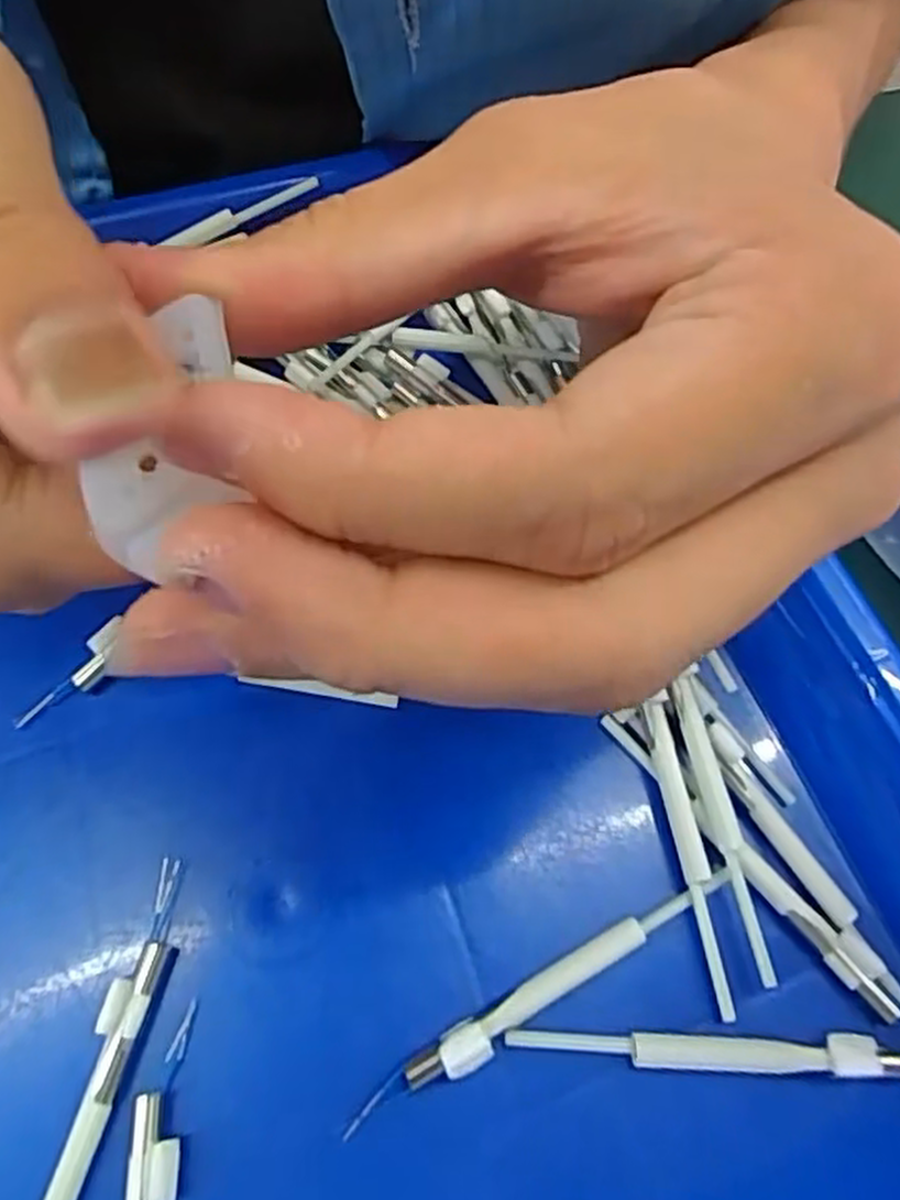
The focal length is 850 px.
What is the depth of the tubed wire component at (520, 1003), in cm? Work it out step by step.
Endpoints: (345, 1128), (690, 907)
Real size ≈ 7.2 cm
Size in pixels = √((690 - 345)² + (1128 - 907)²) = 410 px
Distance from the camera = focal length · real size / size in pixels = 850 · 7.2 / 410 = 14.9 cm
